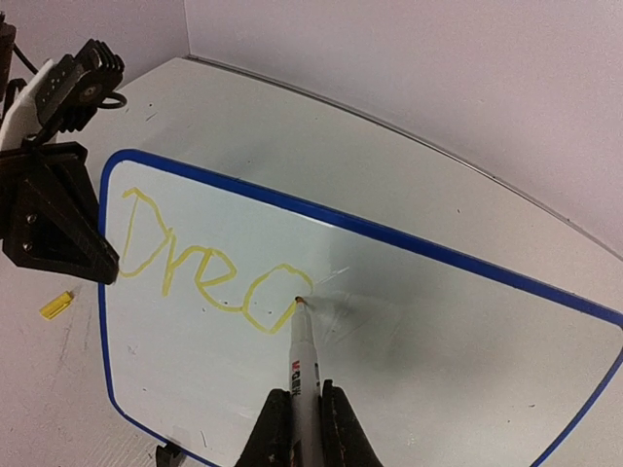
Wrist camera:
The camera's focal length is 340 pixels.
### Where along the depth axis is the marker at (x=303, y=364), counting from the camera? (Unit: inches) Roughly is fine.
It's about 4 inches away.

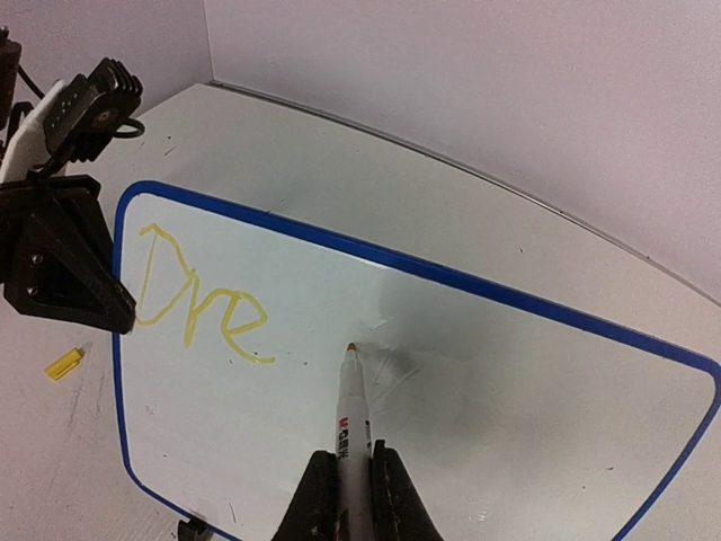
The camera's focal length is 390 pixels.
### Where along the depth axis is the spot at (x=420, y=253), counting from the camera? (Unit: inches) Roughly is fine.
It's about 16 inches away.

